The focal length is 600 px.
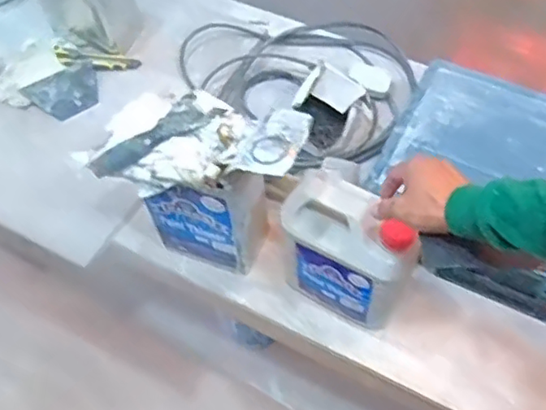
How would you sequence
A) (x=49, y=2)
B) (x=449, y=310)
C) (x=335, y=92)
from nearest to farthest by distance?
(x=449, y=310), (x=335, y=92), (x=49, y=2)

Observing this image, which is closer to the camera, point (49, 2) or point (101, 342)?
point (49, 2)

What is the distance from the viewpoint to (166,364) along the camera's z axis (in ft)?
5.082

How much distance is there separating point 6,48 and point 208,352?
33.46 inches

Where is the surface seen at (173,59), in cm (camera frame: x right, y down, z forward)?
(-20.3, -29.7, 123.2)

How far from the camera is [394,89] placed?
3.891 ft

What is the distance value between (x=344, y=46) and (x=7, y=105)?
0.675 metres

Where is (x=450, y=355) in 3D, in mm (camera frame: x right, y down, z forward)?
(270, 229, 902)

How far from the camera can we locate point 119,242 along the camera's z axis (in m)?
1.004

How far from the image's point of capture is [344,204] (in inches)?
30.20

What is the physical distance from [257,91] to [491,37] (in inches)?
20.71

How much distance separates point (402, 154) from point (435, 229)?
0.382 m

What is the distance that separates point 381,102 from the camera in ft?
3.784

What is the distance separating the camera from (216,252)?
942mm

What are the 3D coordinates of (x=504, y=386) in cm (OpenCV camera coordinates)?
(34.1, 26.7, 87.1)

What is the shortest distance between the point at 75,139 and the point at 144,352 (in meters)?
0.673

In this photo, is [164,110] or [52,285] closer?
[164,110]

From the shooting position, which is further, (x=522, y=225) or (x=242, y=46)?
(x=242, y=46)

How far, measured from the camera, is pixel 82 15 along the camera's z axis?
124.6 centimetres

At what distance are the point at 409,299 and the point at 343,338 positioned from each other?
0.128 m

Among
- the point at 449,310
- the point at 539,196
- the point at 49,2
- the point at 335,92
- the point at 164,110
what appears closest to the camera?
the point at 539,196

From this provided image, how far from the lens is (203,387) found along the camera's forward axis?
1514 millimetres

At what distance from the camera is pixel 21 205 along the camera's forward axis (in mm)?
1044
